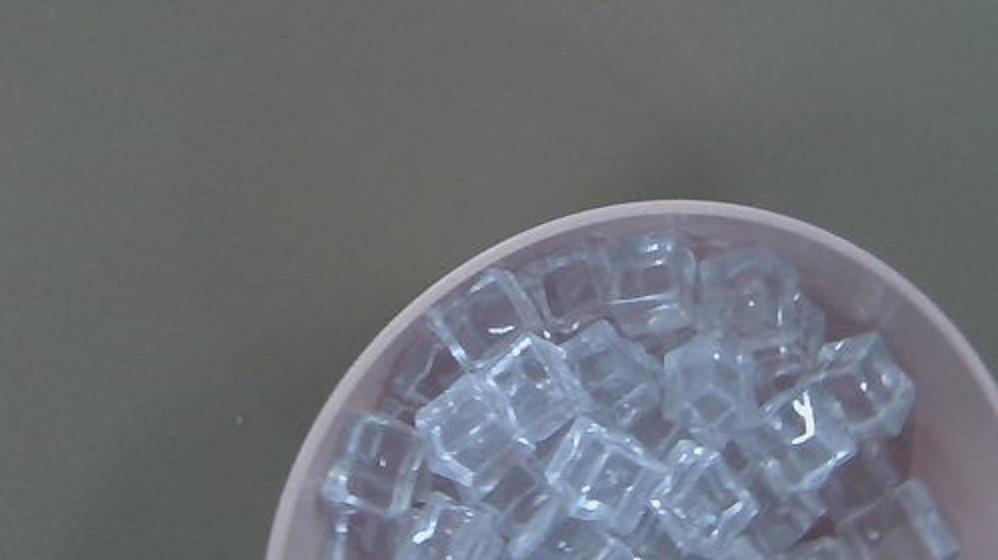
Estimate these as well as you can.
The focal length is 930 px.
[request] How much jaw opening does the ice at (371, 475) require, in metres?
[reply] 0.022 metres wide.
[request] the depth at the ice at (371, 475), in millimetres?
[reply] It's roughly 250 millimetres from the lens.
